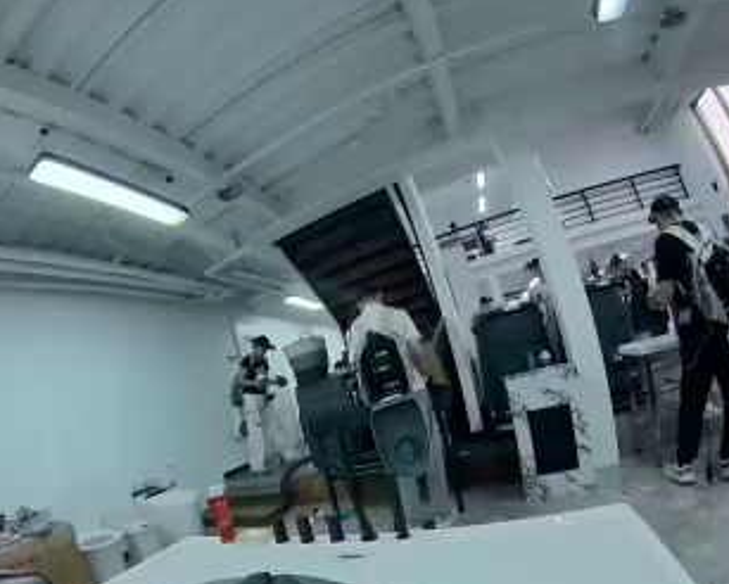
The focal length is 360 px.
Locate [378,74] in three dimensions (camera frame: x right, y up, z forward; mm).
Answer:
(220, 2165, 3579)

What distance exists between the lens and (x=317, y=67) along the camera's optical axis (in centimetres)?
322.6

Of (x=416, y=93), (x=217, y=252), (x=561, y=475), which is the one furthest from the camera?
(x=217, y=252)

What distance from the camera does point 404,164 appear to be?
4.66 meters

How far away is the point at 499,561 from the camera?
974 mm

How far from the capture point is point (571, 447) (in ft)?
10.27

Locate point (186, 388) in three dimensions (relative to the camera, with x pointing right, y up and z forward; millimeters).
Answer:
(-2742, -1425, 4973)

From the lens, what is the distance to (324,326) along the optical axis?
815.4 centimetres

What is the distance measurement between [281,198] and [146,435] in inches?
151.25

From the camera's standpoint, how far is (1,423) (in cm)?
237.3

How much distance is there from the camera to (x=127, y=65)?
231.0 centimetres

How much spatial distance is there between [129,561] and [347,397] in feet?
10.91

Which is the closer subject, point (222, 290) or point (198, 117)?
point (198, 117)

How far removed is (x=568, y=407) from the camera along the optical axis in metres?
3.21

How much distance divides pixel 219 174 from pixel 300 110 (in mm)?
1096

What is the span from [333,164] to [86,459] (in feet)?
15.99

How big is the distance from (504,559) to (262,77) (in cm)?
372.9

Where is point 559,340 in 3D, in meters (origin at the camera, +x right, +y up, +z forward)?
(2.414, -0.496, 4.399)

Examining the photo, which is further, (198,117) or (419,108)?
(419,108)

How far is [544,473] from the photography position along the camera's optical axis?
3.14 m

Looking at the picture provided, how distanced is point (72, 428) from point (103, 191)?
2.81 metres

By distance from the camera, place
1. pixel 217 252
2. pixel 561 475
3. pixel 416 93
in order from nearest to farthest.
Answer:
pixel 561 475
pixel 416 93
pixel 217 252
